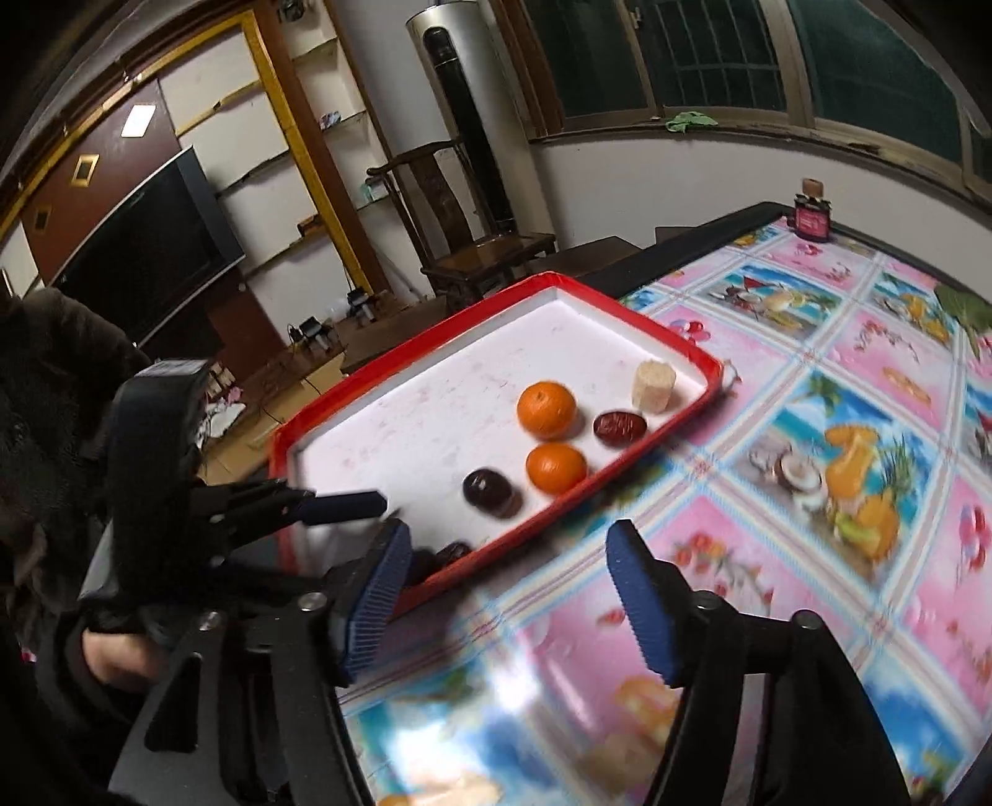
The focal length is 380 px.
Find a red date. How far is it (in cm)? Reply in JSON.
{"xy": [618, 429], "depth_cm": 21.6}
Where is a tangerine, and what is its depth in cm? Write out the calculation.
Location: (545, 407)
Opposite edges: (533, 435), (559, 383)
Apparent span = sqrt((559 - 533)^2 + (435 - 383)^2) = 58 px
Real span ≈ 3.5 cm
Depth = focal length * real span / apparent span = 380 * 3.5 / 58 = 22.9 cm
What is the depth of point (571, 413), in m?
0.23
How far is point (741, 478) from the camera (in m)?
0.19
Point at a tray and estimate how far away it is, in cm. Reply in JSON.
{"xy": [428, 412], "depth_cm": 29.5}
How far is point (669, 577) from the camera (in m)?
0.08
